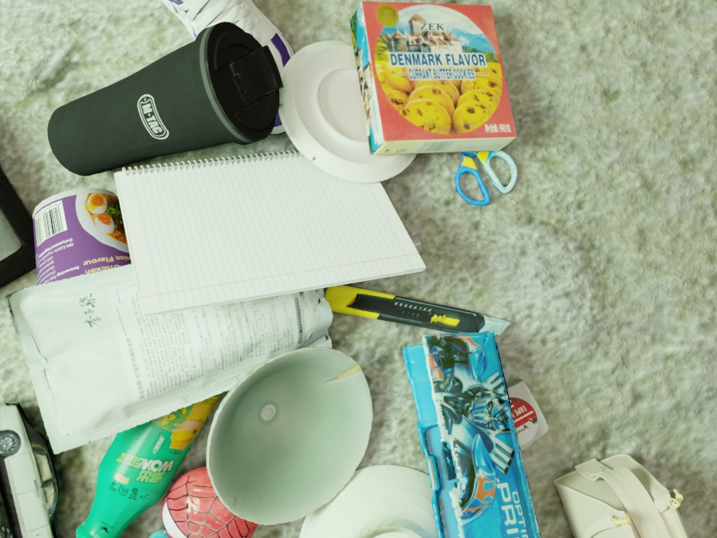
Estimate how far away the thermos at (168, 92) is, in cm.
68.5
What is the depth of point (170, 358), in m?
0.63
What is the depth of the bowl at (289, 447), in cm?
69.7
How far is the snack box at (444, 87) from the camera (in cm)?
71.5
